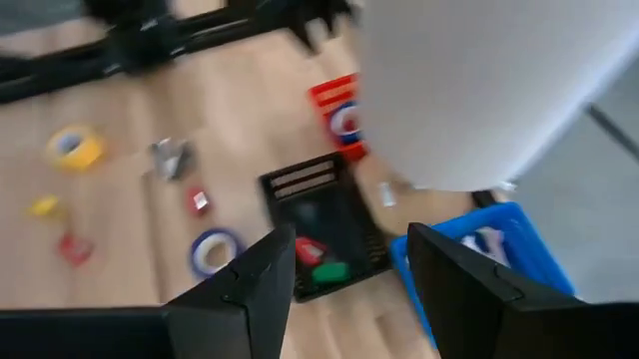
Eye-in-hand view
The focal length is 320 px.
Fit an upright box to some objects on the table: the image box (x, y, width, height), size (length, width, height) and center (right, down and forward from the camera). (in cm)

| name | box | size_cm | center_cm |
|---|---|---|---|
| silver metal part | [151, 138, 41, 42] | [6.4, 5.6, 1.6] | [-21.5, -3.2, 46.4] |

